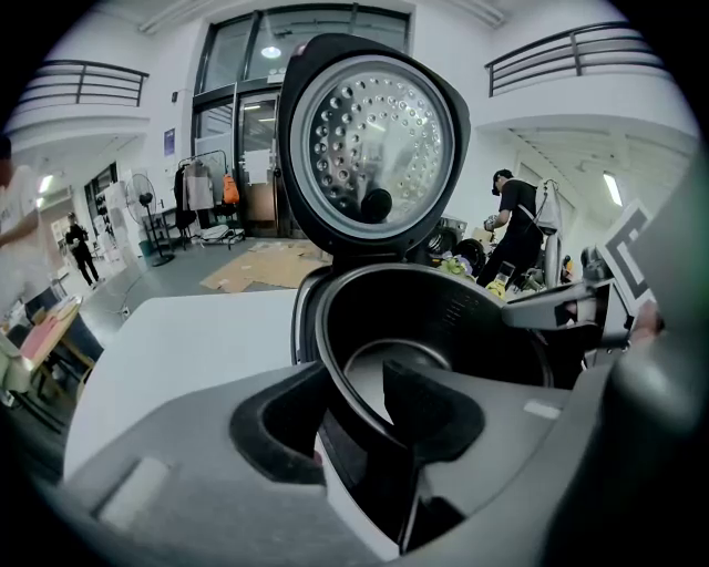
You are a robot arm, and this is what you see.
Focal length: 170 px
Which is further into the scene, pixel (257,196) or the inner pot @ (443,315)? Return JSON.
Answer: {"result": "pixel (257,196)"}
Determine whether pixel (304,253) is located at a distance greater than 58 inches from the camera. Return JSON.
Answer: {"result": true}
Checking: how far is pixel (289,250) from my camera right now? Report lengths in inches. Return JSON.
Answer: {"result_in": 94.5}
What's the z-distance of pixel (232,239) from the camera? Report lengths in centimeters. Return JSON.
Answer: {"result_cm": 238.1}
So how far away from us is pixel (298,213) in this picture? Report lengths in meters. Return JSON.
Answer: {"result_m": 0.174}
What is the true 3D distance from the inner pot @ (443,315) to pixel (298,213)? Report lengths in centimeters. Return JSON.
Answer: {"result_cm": 19.4}
